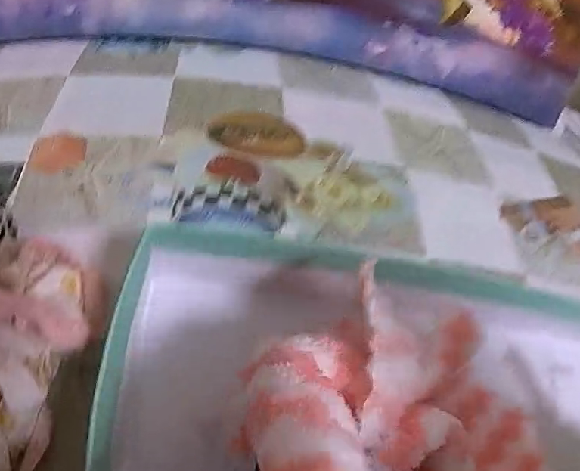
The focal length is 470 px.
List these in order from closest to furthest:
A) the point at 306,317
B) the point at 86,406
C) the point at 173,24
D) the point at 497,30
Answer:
the point at 86,406 < the point at 306,317 < the point at 173,24 < the point at 497,30

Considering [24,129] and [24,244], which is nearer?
[24,244]

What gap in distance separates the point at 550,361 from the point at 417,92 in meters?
0.217

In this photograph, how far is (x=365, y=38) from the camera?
323mm

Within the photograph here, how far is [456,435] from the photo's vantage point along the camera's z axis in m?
0.114

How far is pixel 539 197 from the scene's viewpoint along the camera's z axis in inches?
11.53

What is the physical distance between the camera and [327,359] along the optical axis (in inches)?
4.51

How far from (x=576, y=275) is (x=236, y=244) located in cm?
22.0

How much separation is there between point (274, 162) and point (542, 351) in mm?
168

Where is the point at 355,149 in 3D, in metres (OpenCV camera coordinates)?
(0.037, -0.051, 0.265)

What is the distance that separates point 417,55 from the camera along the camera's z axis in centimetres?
33.3

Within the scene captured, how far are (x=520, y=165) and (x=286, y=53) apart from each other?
0.610 ft

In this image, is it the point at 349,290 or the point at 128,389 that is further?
the point at 349,290

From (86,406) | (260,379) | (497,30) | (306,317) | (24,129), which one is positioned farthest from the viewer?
(497,30)

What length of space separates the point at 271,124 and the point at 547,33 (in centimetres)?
25.8

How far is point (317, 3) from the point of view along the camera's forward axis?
30.4 centimetres

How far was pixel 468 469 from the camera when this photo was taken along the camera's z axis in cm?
11.4

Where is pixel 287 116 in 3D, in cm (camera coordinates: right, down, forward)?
(-0.2, -7.1, 27.0)

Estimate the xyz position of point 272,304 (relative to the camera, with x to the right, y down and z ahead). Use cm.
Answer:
(-0.7, 2.7, 18.0)

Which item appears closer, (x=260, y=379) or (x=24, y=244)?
(x=260, y=379)

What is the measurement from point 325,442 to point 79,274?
113 millimetres

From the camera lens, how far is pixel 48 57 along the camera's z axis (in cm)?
27.1

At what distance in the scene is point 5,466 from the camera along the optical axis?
0.356 feet
